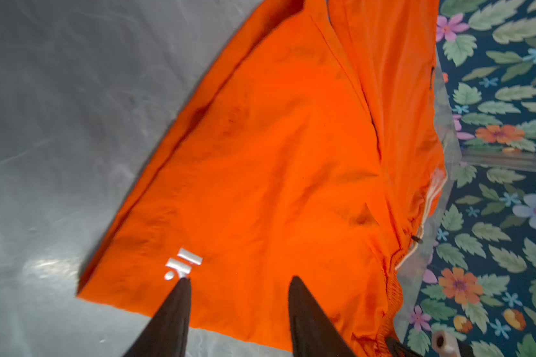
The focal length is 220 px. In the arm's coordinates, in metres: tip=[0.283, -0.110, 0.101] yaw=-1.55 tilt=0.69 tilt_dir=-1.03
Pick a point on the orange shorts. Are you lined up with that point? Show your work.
Orange shorts: pixel (284, 182)
Spot straight below the gripper: (171, 223)
Error right in the picture: about 0.117 m
Error up in the picture: about 0.017 m
Picture right, in the arm's axes = (cos(yaw), sin(yaw)) = (cos(-1.55), sin(-1.55)) = (0.021, -1.000)
Picture up, in the arm's axes = (-sin(yaw), cos(yaw)) = (1.000, 0.021)
Move = error right * picture right + error up * picture up = 0.117 * (0.021, -1.000) + 0.017 * (1.000, 0.021) = (0.019, -0.117) m
Goal = tip + move = (0.283, -0.110) + (0.019, -0.117) = (0.302, -0.227) m
Distance to move = sqrt(0.019^2 + (-0.117)^2) = 0.119 m
Lined up (within 0.02 m)? 0.119 >= 0.02, so no
